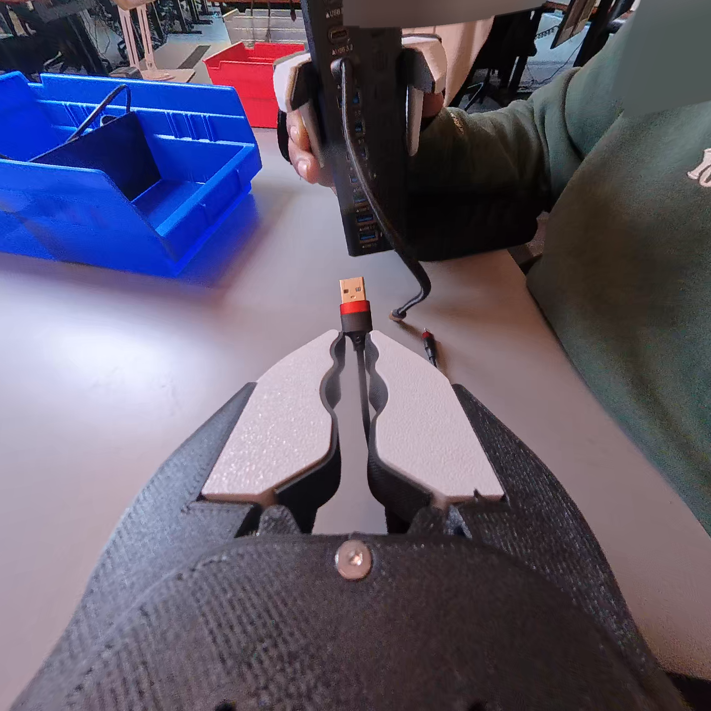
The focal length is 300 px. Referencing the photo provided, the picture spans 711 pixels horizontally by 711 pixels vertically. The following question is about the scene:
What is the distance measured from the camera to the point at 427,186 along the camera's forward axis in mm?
338

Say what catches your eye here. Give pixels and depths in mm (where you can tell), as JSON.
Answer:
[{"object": "red bin", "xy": [250, 73], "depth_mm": 553}, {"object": "USB plug", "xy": [352, 290], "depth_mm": 147}, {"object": "grey table", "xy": [115, 365], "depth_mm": 233}, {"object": "blue bin", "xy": [127, 173], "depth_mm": 362}, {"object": "thin black USB cable", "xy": [361, 388]}, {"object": "black hub", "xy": [363, 154]}]

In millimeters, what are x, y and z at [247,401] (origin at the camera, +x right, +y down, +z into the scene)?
(-32, 13, 88)

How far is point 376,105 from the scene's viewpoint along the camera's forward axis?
0.583 ft

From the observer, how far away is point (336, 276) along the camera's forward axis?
0.300 m

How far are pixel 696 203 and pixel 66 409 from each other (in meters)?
0.434

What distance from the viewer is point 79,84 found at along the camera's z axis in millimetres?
349

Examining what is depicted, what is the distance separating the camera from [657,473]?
19.1 cm

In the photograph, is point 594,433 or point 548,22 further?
point 548,22

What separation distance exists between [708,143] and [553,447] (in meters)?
0.208

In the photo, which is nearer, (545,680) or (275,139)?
(545,680)

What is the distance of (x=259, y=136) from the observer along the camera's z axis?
520 mm

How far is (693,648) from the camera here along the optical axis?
0.142m

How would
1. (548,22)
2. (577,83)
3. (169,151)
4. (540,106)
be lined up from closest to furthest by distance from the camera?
(577,83), (540,106), (169,151), (548,22)

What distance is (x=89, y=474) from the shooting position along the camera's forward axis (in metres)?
0.185

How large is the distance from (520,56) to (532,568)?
3947 mm

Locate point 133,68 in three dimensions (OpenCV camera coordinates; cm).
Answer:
(-51.5, -66.6, 69.3)

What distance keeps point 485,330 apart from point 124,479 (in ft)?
0.933
